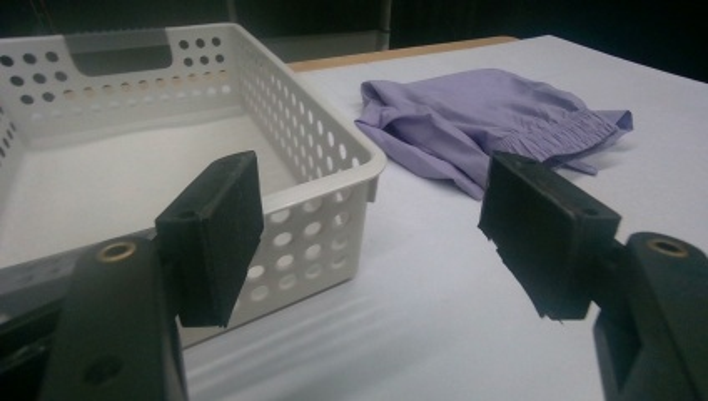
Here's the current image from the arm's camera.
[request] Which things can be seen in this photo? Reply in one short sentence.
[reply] A white plastic basket, a crumpled purple cloth item, a white table surface and two dark gripper fingers are in view.
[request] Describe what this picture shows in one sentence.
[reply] A robot gripper's dark fingers frame a white-covered table with a perforated light-coloured basket on the left and a piece of purple fabric lying behind on the right.
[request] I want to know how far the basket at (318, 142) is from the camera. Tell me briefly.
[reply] Looking through the camera, the basket at (318, 142) is about 222 millimetres away.
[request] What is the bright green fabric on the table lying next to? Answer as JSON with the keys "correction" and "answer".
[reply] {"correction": "The fabric is purple, not bright green.", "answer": "It is lying next to a white plastic basket."}
